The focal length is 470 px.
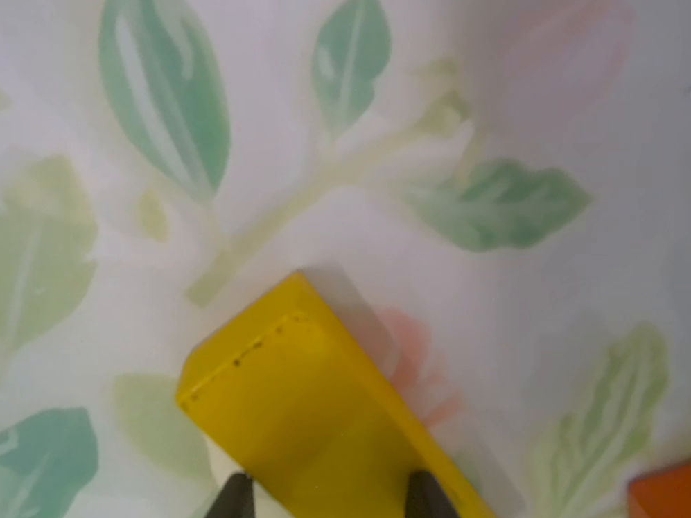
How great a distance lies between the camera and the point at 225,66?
0.260ft

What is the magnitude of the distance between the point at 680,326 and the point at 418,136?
76 mm

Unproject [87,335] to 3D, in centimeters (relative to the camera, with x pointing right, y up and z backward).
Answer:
(-5.3, -1.4, -9.5)

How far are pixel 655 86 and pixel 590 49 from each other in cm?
1.7

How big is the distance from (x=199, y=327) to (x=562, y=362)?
0.082 meters

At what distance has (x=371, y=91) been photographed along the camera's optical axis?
85 mm

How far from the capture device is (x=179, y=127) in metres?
0.082

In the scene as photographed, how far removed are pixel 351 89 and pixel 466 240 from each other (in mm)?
38

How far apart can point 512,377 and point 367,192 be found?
0.055 metres

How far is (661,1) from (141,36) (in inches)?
3.78

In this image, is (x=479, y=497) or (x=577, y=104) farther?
(x=479, y=497)

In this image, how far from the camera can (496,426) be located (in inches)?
4.61

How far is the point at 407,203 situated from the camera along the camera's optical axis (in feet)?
0.311

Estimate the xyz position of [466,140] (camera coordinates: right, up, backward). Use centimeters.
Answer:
(2.4, 2.2, -9.1)

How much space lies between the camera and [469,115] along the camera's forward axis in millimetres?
89

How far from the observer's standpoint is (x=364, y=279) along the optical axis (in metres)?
0.100

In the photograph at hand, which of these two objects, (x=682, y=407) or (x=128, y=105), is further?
(x=682, y=407)

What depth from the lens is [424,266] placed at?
0.101 meters

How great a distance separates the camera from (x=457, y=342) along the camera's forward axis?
0.353 ft

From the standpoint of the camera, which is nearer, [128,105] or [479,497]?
[128,105]

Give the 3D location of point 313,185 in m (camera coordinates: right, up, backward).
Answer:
(-0.006, 0.014, -0.090)
